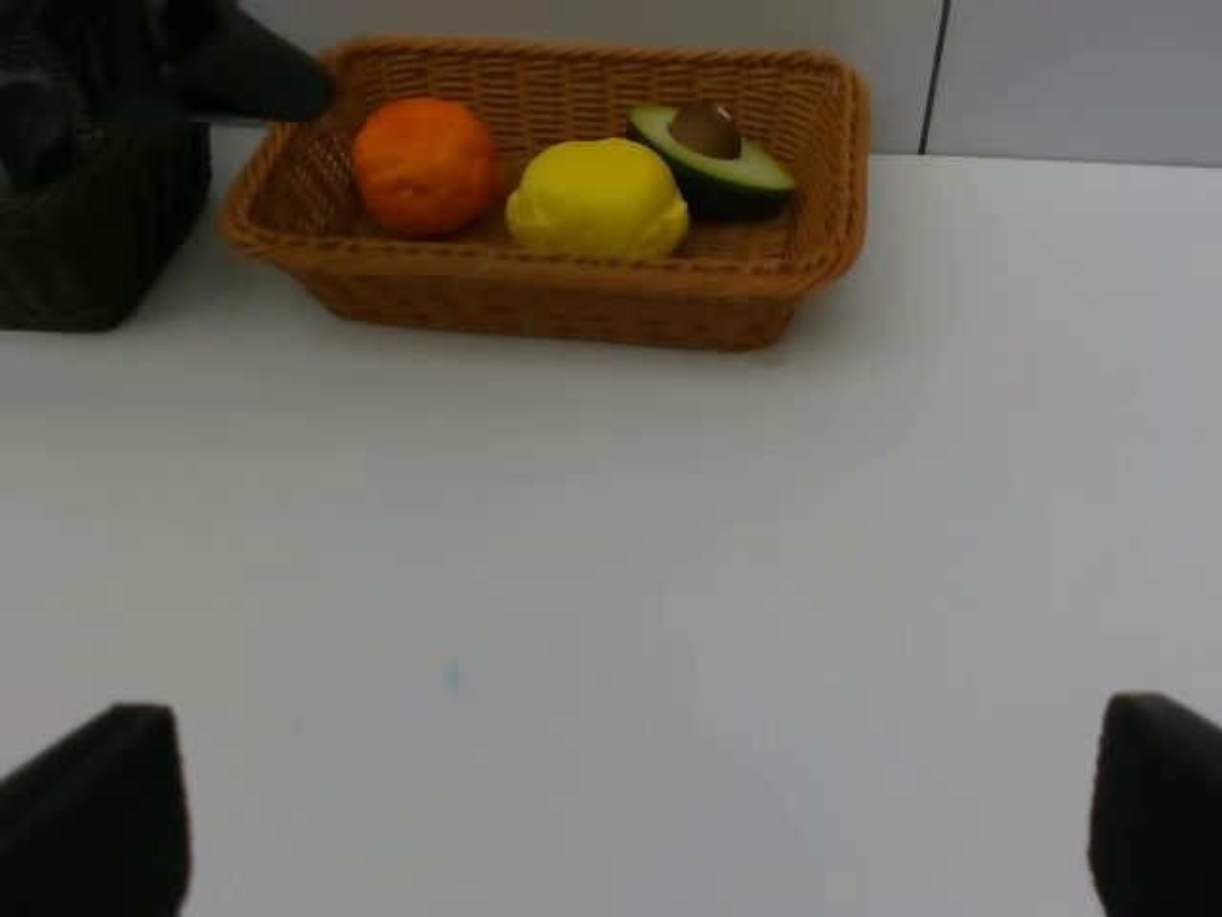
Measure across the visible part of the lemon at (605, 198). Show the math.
Actual size ≈ 8.2 cm
Edges: (510, 198), (682, 198)
Size in the image = 682 - 510 = 172 px
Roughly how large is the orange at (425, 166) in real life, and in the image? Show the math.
Actual size ≈ 7.0 cm
Edges: (360, 183), (495, 149)
Size in the image = √((495 - 360)² + (183 - 149)²) = 139 px
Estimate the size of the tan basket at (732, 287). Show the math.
Actual size ≈ 29.4 cm
Edges: (236, 182), (864, 204)
Size in the image = √((864 - 236)² + (204 - 182)²) = 628 px
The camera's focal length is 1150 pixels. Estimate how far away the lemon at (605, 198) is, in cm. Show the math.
Depth = focal length × actual size / size in the image = 1150 × 8.2 / 172 = 54.8 cm
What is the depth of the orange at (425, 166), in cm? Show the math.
Depth = focal length × actual size / size in the image = 1150 × 7.0 / 139 = 57.9 cm
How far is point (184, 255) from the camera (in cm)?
63.0
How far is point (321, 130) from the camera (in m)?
0.610
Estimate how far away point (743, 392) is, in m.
0.536
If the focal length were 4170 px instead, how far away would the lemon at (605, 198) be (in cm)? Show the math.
Depth = focal length × actual size / size in the image = 4170 × 8.2 / 172 = 198.8 cm
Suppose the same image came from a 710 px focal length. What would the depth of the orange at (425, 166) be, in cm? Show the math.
Depth = focal length × actual size / size in the image = 710 × 7.0 / 139 = 35.8 cm
